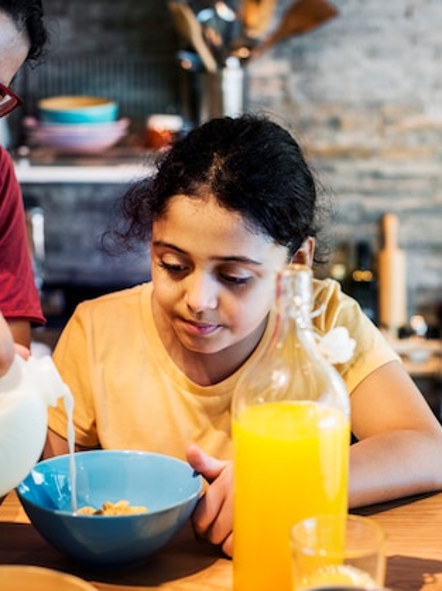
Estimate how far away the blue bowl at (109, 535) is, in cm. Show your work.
Edge pixels: (16, 492), (201, 492)
True size ≈ 22.0 cm
Apparent size = 201 - 16 = 185 px
Focal length ≈ 990 px
Distance = focal length × true size / apparent size = 990 × 22.0 / 185 = 117.7 cm
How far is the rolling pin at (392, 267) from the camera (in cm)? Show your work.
Edge pixels: (390, 212), (393, 336)
True size ≈ 37.3 cm
Apparent size = √((393 - 390)² + (336 - 212)²) = 124 px
Distance = focal length × true size / apparent size = 990 × 37.3 / 124 = 297.8 cm
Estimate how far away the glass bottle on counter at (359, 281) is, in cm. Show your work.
Edge pixels: (365, 240), (370, 319)
True size ≈ 24.1 cm
Apparent size = √((370 - 365)² + (319 - 240)²) = 79 px
Distance = focal length × true size / apparent size = 990 × 24.1 / 79 = 302.0 cm
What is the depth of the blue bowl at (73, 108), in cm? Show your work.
Edge pixels: (38, 109), (118, 109)
True size ≈ 23.2 cm
Apparent size = 118 - 38 = 80 px
Distance = focal length × true size / apparent size = 990 × 23.2 / 80 = 287.1 cm
